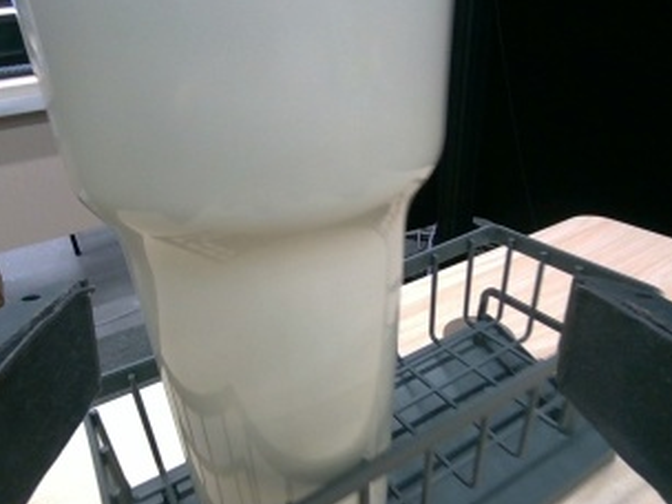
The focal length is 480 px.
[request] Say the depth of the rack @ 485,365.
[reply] Somewhere near 0.275 m.
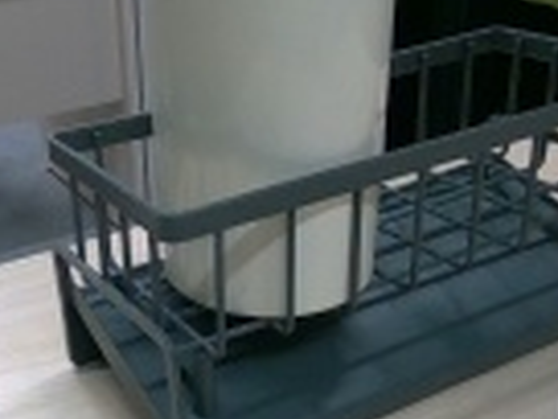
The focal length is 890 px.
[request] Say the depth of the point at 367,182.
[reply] Somewhere near 0.293 m.
